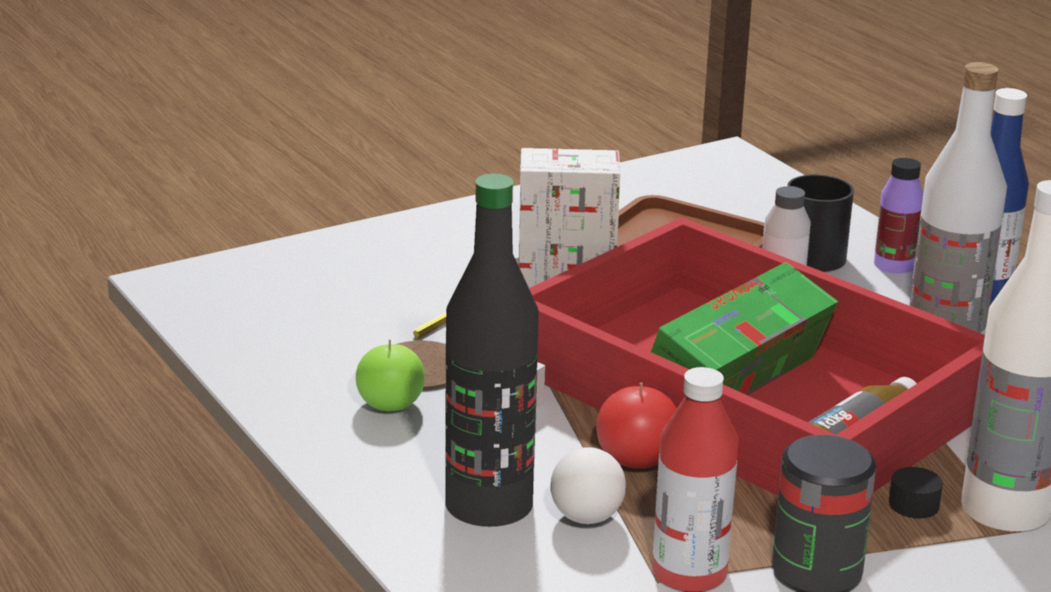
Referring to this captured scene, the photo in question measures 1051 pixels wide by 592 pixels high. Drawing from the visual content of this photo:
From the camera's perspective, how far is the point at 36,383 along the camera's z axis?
308.3 cm

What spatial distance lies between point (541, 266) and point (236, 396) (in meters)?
0.345

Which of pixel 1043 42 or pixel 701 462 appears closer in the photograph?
pixel 701 462

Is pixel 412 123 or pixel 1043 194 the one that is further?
pixel 412 123

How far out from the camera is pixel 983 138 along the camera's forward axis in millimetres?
1819

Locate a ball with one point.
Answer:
(588, 485)

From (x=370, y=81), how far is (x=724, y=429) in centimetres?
286.6

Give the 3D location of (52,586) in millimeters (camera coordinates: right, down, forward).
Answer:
(-629, 386, 2605)

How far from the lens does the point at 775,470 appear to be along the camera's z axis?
1694mm

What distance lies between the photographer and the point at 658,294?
2026mm

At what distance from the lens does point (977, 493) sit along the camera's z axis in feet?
5.459

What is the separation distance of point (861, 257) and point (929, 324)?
301 mm

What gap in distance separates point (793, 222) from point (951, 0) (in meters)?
3.041

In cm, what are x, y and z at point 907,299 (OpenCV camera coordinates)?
(39.9, 0.4, 204.6)

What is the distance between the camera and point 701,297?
2029 millimetres

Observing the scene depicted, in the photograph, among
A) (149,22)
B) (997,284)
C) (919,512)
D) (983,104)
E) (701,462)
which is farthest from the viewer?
(149,22)

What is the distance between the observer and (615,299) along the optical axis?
1971 millimetres

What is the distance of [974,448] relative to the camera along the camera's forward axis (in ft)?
5.435
